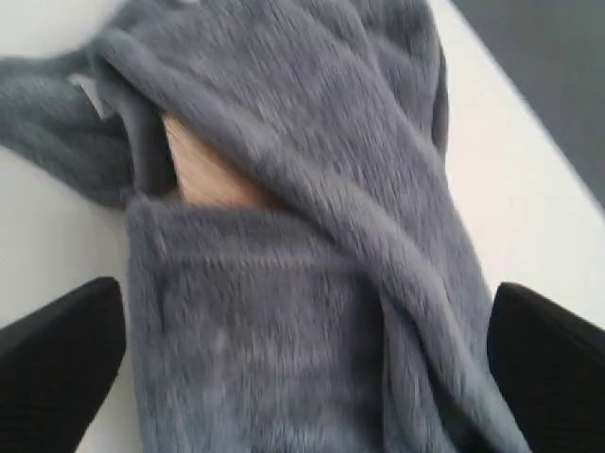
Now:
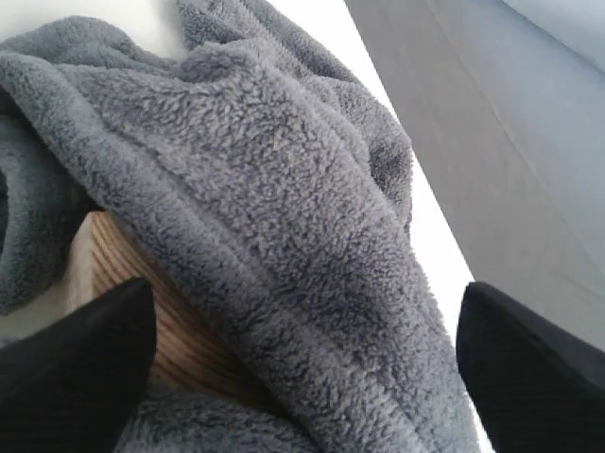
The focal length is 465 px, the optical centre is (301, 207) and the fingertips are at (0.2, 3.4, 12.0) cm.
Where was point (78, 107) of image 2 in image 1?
[143, 53]
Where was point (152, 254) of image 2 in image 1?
[201, 133]
